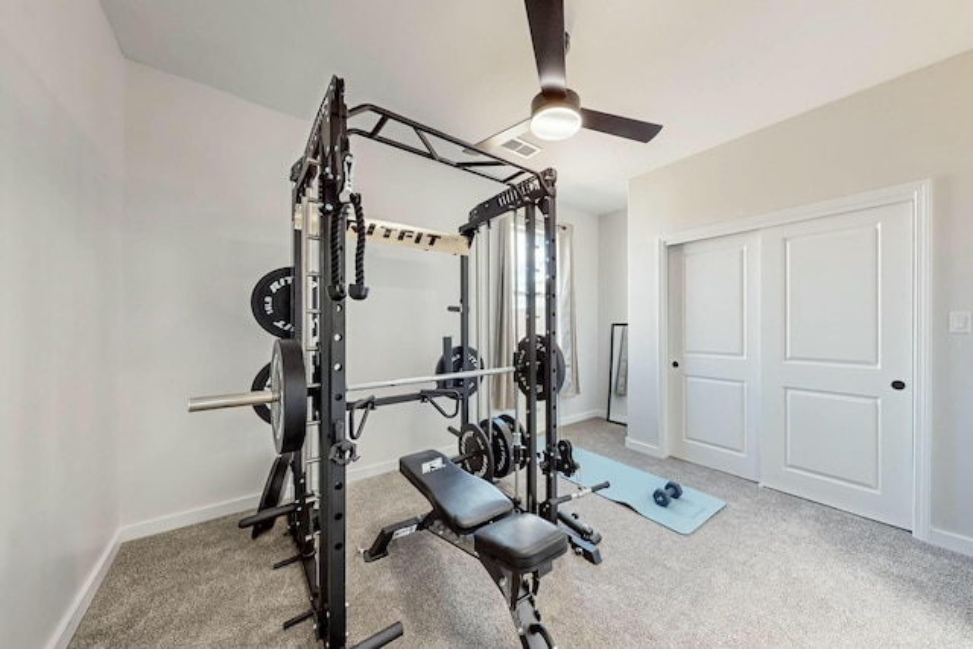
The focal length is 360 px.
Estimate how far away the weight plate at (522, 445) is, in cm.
220.1
